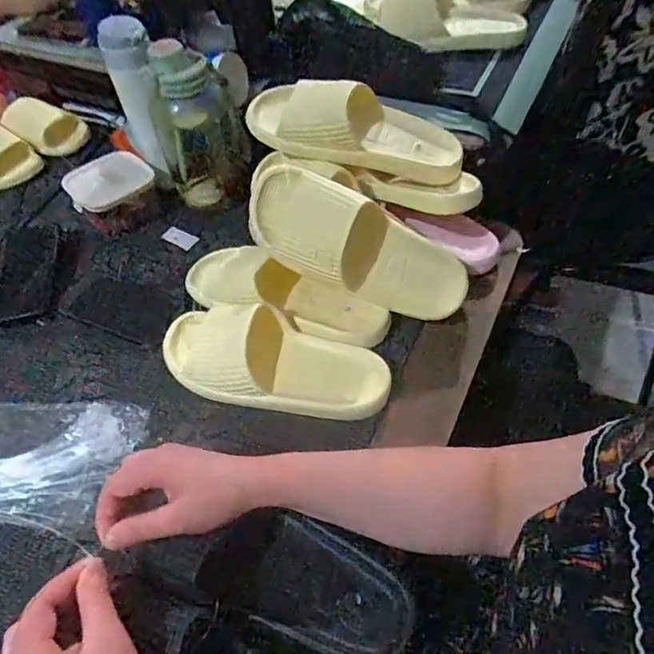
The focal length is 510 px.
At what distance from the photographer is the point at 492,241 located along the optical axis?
63.9 centimetres

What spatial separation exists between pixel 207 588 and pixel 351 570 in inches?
4.55

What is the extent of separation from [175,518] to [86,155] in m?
0.69

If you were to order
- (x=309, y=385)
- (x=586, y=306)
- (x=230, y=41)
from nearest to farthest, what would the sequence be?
(x=309, y=385) < (x=230, y=41) < (x=586, y=306)

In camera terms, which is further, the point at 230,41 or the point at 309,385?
the point at 230,41

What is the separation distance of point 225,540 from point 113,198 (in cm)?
49.8

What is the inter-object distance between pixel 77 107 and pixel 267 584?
97.8cm

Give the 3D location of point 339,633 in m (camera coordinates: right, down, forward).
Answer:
(0.010, 0.236, 0.393)

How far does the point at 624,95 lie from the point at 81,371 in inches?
31.52

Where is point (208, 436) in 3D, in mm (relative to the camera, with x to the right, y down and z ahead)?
(-123, 114, 531)

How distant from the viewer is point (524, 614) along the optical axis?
0.30 m

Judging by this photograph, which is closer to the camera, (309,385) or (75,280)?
(309,385)

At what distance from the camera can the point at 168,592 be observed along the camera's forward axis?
39.7cm

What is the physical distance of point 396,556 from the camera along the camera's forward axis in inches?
16.83

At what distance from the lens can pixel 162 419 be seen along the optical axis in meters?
0.53

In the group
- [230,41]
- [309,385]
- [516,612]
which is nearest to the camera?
[516,612]

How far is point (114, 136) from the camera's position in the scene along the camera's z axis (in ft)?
3.16

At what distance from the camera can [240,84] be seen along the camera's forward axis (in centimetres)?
72.3

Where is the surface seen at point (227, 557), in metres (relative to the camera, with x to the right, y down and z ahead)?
(-0.081, 0.188, 0.416)

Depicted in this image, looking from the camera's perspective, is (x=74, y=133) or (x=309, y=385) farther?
(x=74, y=133)

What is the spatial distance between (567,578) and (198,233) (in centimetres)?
61.4

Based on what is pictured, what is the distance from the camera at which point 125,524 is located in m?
0.38

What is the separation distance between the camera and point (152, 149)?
0.73m
